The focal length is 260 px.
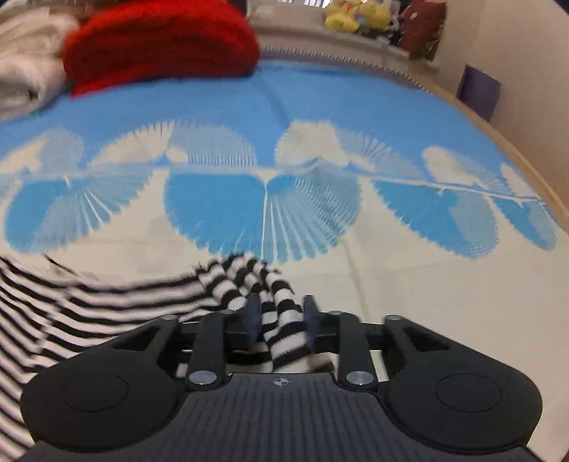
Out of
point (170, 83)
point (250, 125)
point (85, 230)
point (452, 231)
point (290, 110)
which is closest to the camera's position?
point (85, 230)

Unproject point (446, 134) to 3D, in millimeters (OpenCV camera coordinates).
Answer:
(450, -286, 586)

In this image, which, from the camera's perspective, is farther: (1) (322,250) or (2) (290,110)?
(2) (290,110)

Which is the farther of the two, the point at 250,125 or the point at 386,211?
the point at 250,125

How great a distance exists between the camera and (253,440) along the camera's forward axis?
0.127 feet

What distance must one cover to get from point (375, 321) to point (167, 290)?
0.179 meters

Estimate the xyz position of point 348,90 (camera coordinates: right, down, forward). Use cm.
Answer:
(19.1, -42.5, 66.4)

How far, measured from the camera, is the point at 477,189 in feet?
1.387

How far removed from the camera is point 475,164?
0.498 meters

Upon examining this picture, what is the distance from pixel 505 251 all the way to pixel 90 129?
79.3 centimetres

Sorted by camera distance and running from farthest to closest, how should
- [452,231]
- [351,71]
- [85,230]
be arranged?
[351,71]
[452,231]
[85,230]

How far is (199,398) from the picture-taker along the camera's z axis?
49 mm

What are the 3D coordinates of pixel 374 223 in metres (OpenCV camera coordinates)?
(0.113, -0.019, 0.312)

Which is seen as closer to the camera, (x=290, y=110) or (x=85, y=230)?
(x=85, y=230)

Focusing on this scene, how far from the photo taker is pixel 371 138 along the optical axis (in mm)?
469

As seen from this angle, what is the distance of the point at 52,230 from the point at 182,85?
0.509 m

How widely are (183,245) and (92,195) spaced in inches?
6.83

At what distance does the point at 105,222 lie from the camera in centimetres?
26.5

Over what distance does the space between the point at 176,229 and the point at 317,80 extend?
666 millimetres

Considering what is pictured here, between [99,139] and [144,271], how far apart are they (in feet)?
1.116

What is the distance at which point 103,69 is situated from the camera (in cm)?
50.4

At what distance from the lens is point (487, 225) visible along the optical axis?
0.352 meters

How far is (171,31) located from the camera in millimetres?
467
